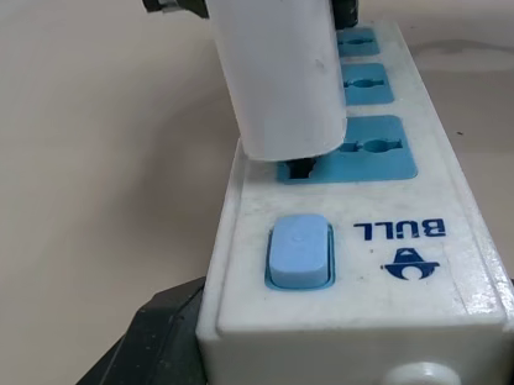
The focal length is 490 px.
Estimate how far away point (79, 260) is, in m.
0.15
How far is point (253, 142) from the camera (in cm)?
10.2
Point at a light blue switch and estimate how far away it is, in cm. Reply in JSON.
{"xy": [299, 259], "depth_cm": 8.9}
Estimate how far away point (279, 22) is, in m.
0.08
